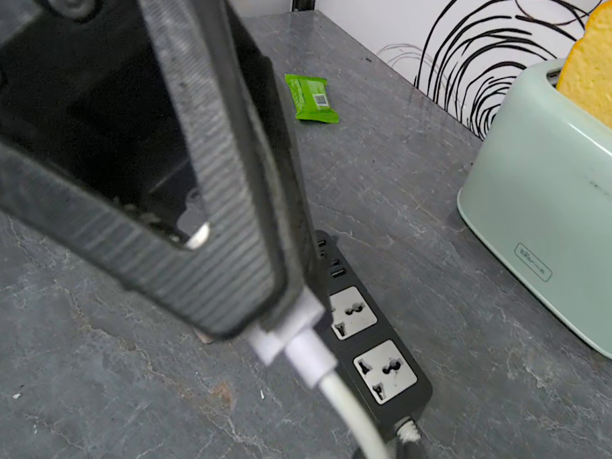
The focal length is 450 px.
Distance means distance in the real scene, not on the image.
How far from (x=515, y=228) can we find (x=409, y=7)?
0.40 meters

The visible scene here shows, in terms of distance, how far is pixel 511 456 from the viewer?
1.008 ft

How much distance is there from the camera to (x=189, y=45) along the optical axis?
0.270ft

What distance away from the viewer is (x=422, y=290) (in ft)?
1.30

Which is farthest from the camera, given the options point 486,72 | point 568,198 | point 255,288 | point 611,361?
point 486,72

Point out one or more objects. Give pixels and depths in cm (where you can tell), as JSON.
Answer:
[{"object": "cable", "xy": [373, 437]}, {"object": "toaster", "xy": [591, 239], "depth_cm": 32.2}]

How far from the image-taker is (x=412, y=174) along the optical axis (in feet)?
1.66

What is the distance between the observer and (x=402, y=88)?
0.63 m

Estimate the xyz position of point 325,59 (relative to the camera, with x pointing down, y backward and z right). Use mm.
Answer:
(-234, -657, 32)

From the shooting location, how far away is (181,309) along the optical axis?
82mm

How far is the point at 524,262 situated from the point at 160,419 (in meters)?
0.31

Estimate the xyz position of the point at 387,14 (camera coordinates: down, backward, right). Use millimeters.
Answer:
(-316, -683, 131)

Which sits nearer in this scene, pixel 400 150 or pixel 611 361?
pixel 611 361

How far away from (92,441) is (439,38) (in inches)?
23.07

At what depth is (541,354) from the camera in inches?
14.34

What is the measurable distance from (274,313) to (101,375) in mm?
280

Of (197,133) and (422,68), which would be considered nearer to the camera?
(197,133)

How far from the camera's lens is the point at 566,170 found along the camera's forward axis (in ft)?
1.06
